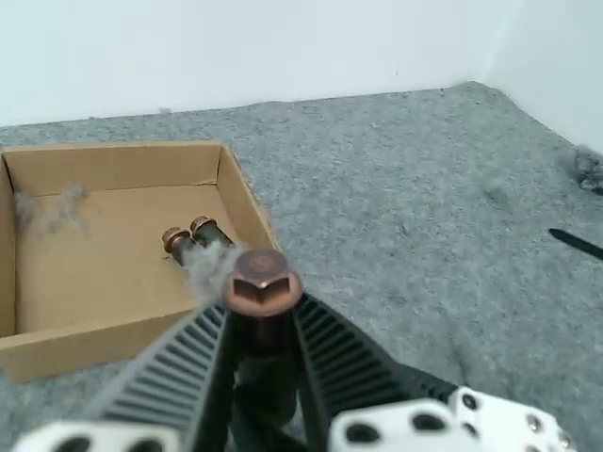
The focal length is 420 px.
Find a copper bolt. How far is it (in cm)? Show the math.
Pixel: (262, 287)
Edge pixels: (225, 283), (301, 283)
Span in pixels = 301 - 225 = 76 px
Physical span ≈ 2.2 cm
Distance = focal length * physical span / span in pixels = 420 * 2.2 / 76 = 12.2 cm
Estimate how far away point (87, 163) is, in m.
0.393
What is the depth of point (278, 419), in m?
0.144
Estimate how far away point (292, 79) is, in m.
0.607
